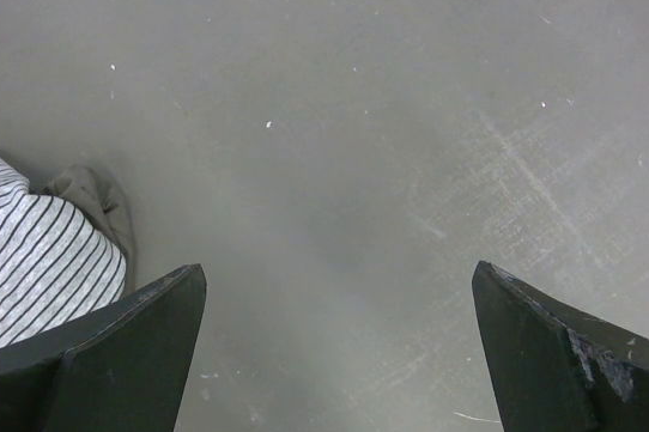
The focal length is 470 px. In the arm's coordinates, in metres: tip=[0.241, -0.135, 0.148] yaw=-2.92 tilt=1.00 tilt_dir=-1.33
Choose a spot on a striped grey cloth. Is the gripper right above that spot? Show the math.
Striped grey cloth: pixel (30, 266)
Going straight down, the gripper lands at: (345, 275)
Error right in the picture ≈ -0.159 m
Error up in the picture ≈ 0.004 m
Picture right, in the arm's axes = (cos(yaw), sin(yaw)) = (cos(-2.92), sin(-2.92)) = (-0.976, -0.220)
Picture up, in the arm's axes = (-sin(yaw), cos(yaw)) = (0.220, -0.976)
Move = error right × picture right + error up × picture up = -0.159 × (-0.976, -0.220) + 0.004 × (0.220, -0.976) = (0.156, 0.031) m
Target = tip + move = (0.241, -0.135) + (0.156, 0.031) = (0.397, -0.104) m
Length of the move = √(0.156² + 0.031²) = 0.159 m
Lined up (within 0.02 m)? 0.159 ≥ 0.02, so no
